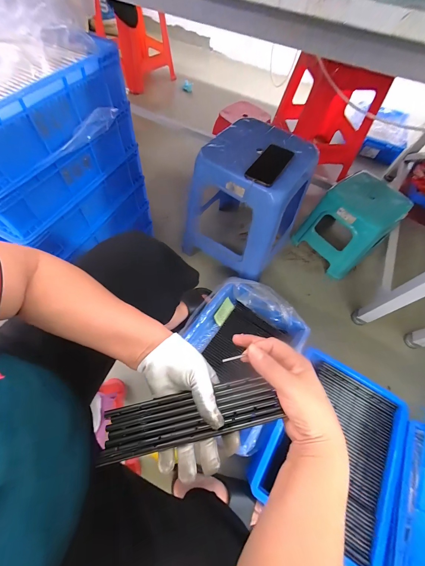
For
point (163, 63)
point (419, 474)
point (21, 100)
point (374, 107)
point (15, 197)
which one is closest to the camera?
point (21, 100)

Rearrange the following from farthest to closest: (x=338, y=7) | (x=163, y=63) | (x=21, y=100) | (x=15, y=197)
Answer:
(x=163, y=63) → (x=15, y=197) → (x=21, y=100) → (x=338, y=7)

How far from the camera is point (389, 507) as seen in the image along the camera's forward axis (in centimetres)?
58.7

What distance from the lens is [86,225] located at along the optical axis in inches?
23.60

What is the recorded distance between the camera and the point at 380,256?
88.7 cm

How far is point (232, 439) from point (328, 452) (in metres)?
0.097

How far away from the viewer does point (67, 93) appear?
427mm

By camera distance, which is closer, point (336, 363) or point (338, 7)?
point (338, 7)

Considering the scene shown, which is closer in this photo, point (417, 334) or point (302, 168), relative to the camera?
point (302, 168)

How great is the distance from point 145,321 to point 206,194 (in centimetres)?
70.5

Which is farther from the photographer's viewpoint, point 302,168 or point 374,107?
point 374,107

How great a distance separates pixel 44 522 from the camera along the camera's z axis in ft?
0.644

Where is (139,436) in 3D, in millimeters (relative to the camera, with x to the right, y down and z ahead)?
(-86, 181, 277)

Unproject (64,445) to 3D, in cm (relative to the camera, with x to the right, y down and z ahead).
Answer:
(-17.2, 18.9, 27.2)

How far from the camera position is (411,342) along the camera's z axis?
34.18 inches

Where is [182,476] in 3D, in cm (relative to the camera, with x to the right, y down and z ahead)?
(-3.1, 20.2, 24.7)

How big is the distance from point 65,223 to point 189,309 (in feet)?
1.386

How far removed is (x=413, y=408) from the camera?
999mm

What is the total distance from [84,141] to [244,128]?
441 mm

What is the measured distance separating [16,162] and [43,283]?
0.279m

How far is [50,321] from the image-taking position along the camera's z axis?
0.283 metres

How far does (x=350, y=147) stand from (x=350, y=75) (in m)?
0.346

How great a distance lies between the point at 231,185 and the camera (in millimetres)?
605
